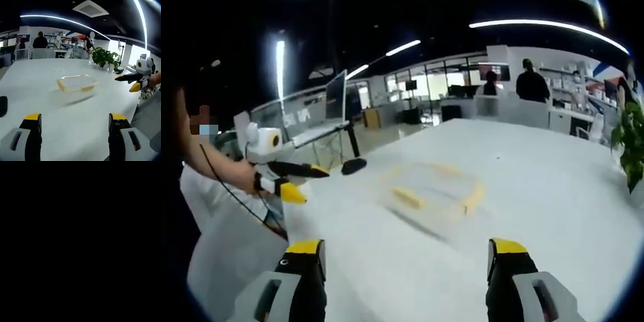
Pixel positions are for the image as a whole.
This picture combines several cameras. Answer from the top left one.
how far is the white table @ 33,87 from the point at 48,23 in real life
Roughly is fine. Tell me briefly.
I get 5.7 m.

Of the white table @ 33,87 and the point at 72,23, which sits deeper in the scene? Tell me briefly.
The point at 72,23 lies farther out.

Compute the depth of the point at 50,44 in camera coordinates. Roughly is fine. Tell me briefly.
I'd estimate 4.4 m.

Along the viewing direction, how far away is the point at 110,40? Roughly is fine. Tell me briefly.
Close to 5.3 m.

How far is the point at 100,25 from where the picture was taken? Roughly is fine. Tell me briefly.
3.8 m.

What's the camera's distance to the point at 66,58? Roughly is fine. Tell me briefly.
That's 1.2 m.

